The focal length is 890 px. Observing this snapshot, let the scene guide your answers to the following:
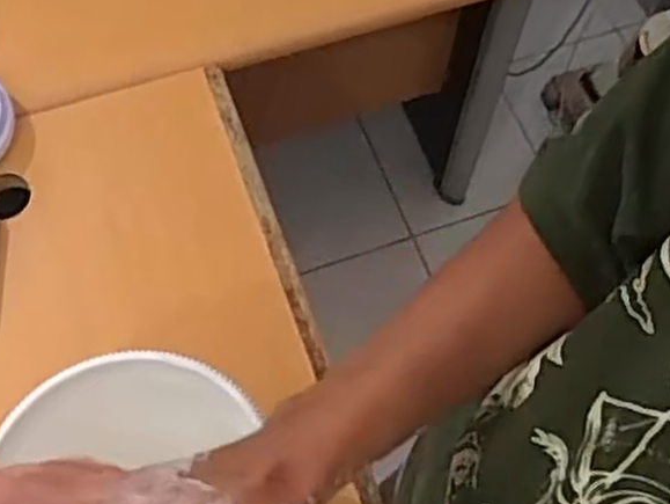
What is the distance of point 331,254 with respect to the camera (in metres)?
1.609

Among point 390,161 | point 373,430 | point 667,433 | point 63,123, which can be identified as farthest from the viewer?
point 390,161

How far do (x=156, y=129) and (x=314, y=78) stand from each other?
721mm

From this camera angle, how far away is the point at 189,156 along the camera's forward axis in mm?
886

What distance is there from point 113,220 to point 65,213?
0.154 ft

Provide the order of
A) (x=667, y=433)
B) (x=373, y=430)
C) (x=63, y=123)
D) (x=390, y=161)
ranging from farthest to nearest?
(x=390, y=161) → (x=63, y=123) → (x=373, y=430) → (x=667, y=433)

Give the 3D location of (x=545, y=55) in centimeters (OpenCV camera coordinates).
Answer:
(40.1, -37.5, 168.1)

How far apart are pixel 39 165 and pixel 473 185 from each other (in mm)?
989

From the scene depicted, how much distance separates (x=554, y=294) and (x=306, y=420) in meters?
0.135

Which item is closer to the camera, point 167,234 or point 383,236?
point 167,234

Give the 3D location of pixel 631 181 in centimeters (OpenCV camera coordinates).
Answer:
(12.2, -2.9, 36.5)

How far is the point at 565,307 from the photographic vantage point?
17.15 inches

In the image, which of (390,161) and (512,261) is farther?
(390,161)

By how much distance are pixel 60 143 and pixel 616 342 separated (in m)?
0.636

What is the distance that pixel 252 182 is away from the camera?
0.862m

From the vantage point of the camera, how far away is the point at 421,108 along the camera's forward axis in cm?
153.9

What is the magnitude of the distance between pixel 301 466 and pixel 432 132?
1229 mm

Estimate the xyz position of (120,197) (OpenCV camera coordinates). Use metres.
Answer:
(-0.213, -0.054, 0.874)

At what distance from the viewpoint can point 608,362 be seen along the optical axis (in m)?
0.367

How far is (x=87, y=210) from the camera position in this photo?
866 millimetres

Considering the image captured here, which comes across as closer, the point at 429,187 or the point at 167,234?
the point at 167,234

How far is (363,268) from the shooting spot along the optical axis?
1.643m

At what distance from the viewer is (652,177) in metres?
0.361
